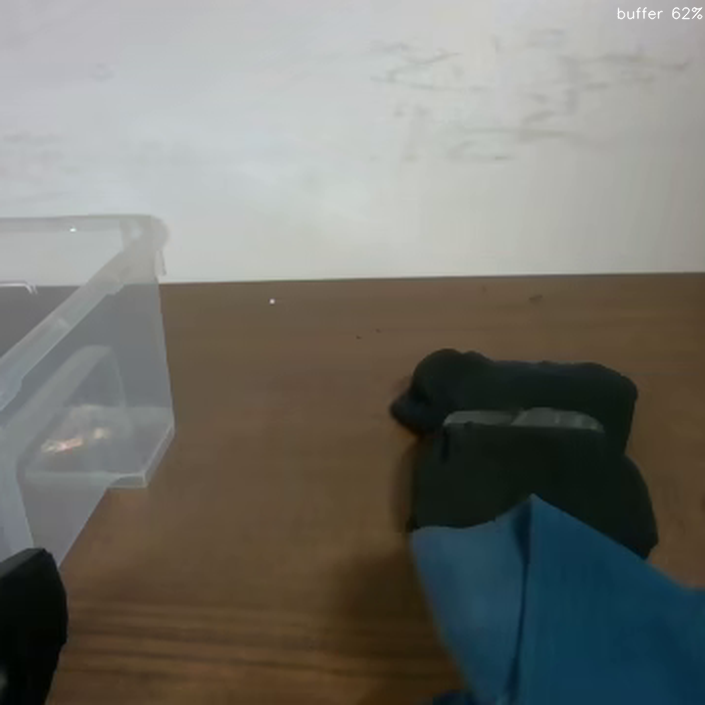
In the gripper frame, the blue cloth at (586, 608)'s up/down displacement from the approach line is 3 in down.
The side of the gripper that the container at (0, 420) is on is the left.
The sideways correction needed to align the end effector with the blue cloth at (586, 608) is 3 in right.
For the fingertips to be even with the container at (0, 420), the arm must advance 5 in.
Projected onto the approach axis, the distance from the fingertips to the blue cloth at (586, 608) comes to 3 in.
